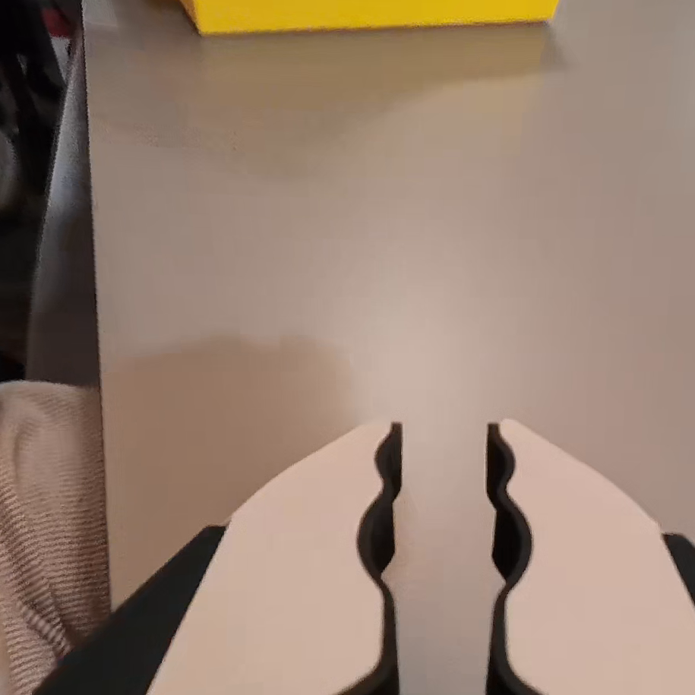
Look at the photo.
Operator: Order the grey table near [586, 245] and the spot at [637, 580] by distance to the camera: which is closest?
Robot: the spot at [637, 580]
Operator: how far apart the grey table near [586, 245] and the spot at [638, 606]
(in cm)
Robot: ~27.5 cm
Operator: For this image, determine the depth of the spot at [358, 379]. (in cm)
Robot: ~24.7 cm
